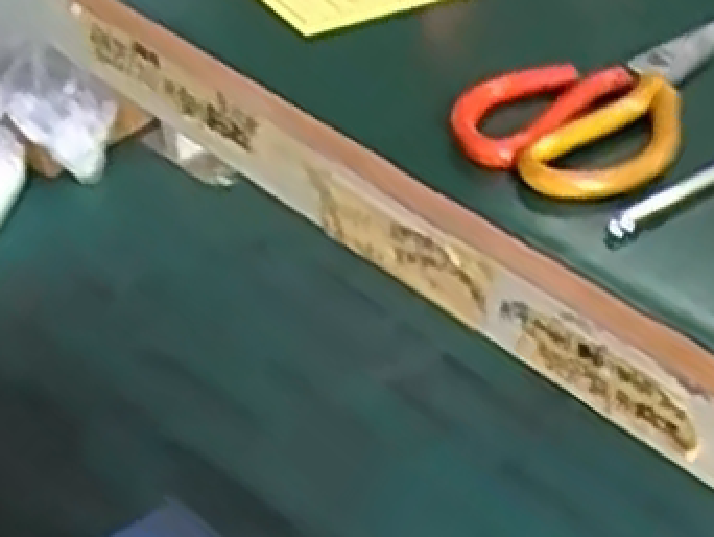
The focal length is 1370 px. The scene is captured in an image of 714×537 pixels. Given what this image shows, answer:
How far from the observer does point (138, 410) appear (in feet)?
3.769

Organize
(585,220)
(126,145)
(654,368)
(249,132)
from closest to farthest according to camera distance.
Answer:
(654,368) → (585,220) → (249,132) → (126,145)

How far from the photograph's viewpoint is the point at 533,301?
0.518 metres

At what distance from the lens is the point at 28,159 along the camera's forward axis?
1.403 m

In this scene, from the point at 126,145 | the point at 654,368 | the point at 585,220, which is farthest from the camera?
the point at 126,145

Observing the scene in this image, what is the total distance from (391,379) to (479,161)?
2.101 ft

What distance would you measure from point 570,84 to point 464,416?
59.0 cm

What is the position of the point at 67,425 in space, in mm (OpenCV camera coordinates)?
(-232, 126, 1130)

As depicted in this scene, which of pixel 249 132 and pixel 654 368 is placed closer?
pixel 654 368

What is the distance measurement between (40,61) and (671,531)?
783 mm

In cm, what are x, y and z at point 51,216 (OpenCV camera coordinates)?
(-29.9, -5.2, 137.4)

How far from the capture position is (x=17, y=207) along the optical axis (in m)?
1.370

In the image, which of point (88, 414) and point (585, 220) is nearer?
point (585, 220)

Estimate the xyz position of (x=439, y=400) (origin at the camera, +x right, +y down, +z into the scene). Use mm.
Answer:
(70, 112, 1166)

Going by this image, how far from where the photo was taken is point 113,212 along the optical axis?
1382mm

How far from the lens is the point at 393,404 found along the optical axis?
1170 millimetres

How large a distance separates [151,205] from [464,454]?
45.5cm

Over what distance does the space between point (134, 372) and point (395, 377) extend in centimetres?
22.2

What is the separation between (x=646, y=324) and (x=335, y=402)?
713mm

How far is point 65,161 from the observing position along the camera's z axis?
1396 millimetres

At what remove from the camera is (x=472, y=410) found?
114.9 centimetres

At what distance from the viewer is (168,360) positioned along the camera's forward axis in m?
1.207

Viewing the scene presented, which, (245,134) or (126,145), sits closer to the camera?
(245,134)
